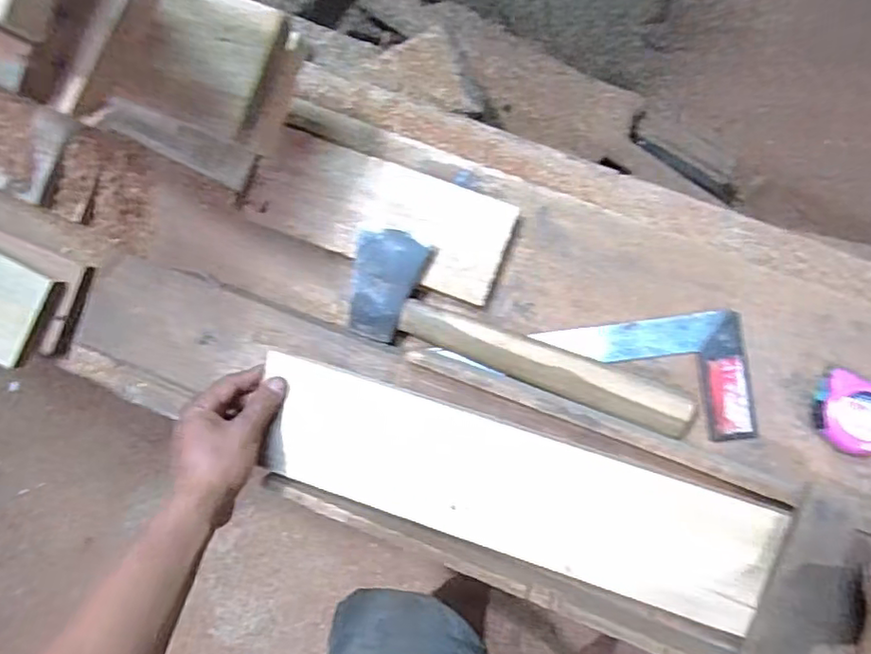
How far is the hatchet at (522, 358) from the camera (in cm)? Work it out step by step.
Opposite edges: (350, 294), (695, 406)
True size ≈ 35.0 cm
Size in pixels = sqrt((695 - 350)^2 + (406 - 294)^2) = 363 px
Focal length ≈ 610 px
Distance from the camera = focal length * true size / size in pixels = 610 * 35.0 / 363 = 58.8 cm
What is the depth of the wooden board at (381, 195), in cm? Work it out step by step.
Opposite edges: (259, 170), (504, 258)
True size ≈ 26.6 cm
Size in pixels = sqrt((504 - 259)^2 + (258 - 170)^2) = 260 px
Distance from the camera = focal length * true size / size in pixels = 610 * 26.6 / 260 = 62.4 cm
